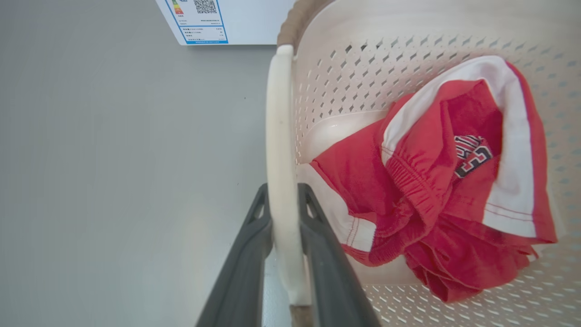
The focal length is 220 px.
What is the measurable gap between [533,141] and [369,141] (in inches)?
5.09

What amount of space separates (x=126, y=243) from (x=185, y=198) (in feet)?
0.258

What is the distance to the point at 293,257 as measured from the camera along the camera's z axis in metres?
0.082

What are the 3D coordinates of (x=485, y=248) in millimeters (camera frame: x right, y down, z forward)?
(163, 63, 177)

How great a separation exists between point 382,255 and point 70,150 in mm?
366

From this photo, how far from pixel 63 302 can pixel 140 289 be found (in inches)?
3.42

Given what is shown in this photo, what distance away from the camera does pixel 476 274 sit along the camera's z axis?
17.4cm

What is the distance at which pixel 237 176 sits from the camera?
0.255 metres

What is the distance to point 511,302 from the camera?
0.563ft

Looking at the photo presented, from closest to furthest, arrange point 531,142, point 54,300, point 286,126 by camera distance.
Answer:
point 286,126, point 531,142, point 54,300

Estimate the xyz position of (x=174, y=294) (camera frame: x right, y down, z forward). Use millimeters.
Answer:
(-122, 128, 228)

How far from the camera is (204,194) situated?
0.250 m

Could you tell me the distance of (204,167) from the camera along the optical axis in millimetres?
256

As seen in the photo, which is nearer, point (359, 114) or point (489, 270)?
point (489, 270)

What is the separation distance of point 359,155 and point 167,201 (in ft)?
0.699

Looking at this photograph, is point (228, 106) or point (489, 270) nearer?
point (489, 270)

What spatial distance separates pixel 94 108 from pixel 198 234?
0.686 ft

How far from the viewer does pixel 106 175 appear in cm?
25.1

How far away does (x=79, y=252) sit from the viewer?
23.2cm

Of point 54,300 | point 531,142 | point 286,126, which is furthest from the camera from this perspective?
point 54,300

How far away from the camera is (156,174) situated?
0.253 metres

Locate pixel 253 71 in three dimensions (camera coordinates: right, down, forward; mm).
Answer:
(-46, -129, 281)
